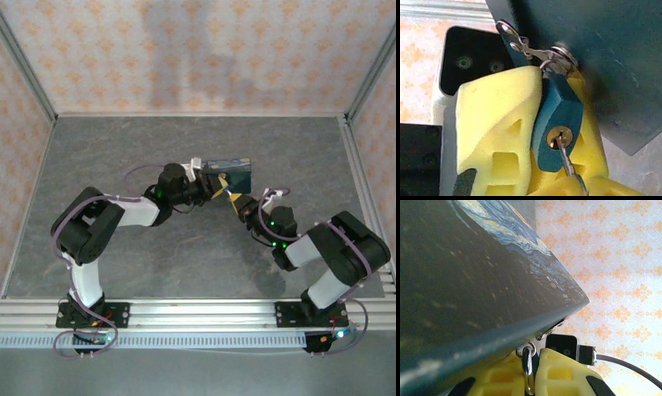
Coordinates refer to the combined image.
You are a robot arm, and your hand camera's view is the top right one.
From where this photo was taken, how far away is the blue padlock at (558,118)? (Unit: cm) 11.0 cm
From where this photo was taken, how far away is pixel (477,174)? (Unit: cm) 12.3 cm
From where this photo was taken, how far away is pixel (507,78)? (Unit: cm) 12.6 cm
